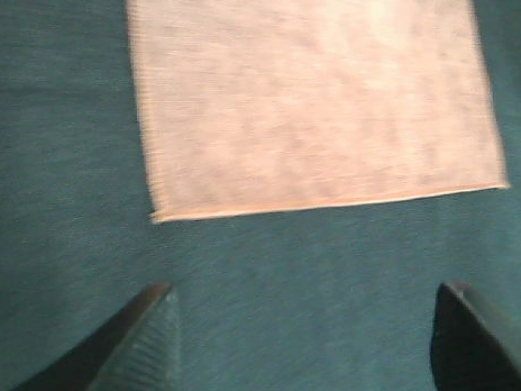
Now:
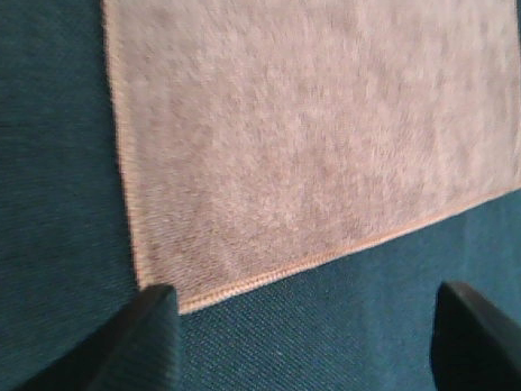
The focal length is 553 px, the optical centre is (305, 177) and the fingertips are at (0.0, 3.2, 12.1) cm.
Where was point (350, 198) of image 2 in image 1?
[320, 166]
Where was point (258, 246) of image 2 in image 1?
[243, 186]
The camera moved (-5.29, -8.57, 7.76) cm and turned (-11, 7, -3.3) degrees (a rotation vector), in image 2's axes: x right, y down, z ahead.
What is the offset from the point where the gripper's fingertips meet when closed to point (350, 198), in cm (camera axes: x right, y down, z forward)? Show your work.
Same point in image 1: (320, 166)
Lens distortion: small
Corrected for the turn = (320, 166) rotated by (11, -7, 3.3) degrees = (255, 57)
Parallax in y = 57 - 198 = -141 px
Pixels from centre = 57 - 177 = -120 px
Depth = (focal length * move down - pixels from centre * move ahead) / parallax = (553 * (-8.57) - (-120) * 7.76) / (-141) = (-4739.21 - (-931.2)) / (-141) = -3808.01 / (-141) = 27.0 cm
Right of the camera = (x - centre x) * depth / focal length = (350 - 305) * 27.0 / 553 = 2.2 cm
Down from the camera = (y - centre y) * depth / focal length = (198 - 177) * 27.0 / 553 = 1.0 cm
Offset = (right, down, depth) - fingertips = (2.2, 1.0, 27.0) - (0.0, 3.2, 12.1) = (2.2, -2.2, 14.9) cm
Between the fingers? no
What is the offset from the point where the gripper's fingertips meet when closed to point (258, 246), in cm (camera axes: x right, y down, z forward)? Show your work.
Same point in image 1: (243, 186)
Lens distortion: small
Corrected for the turn = (243, 186) rotated by (11, -7, 3.3) degrees = (174, 72)
Parallax in y = 72 - 246 = -174 px
Pixels from centre = 72 - 177 = -105 px
Depth = (focal length * move down - pixels from centre * move ahead) / parallax = (553 * (-8.57) - (-105) * 7.76) / (-174) = (-4739.21 - (-814.8)) / (-174) = -3924.41 / (-174) = 22.6 cm
Right of the camera = (x - centre x) * depth / focal length = (258 - 305) * 22.6 / 553 = -1.9 cm
Down from the camera = (y - centre y) * depth / focal length = (246 - 177) * 22.6 / 553 = 2.8 cm
Offset = (right, down, depth) - fingertips = (-1.9, 2.8, 22.6) - (0.0, 3.2, 12.1) = (-1.9, -0.4, 10.5) cm
Between the fingers? no
